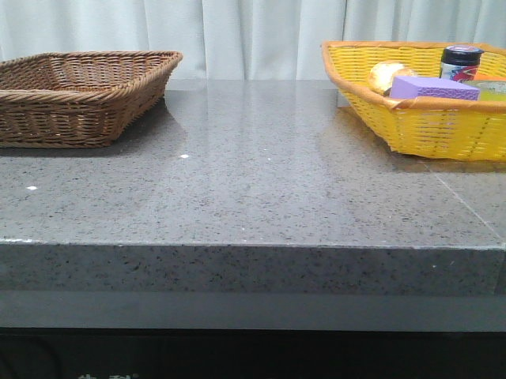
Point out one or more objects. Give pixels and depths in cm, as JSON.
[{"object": "yellow woven plastic basket", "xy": [461, 129], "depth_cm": 34.0}, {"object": "round bread roll", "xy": [382, 76], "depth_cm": 57.7}, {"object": "white curtain", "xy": [215, 39], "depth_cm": 79.8}, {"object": "brown wicker basket", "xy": [70, 99], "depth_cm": 35.9}]
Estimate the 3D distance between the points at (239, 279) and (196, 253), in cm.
3.5
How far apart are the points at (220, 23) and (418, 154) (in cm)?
56.0
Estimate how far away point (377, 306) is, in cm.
29.2
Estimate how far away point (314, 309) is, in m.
0.29
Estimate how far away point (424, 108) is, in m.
0.32
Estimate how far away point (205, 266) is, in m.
0.26
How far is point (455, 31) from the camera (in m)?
0.83
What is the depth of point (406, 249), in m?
0.25
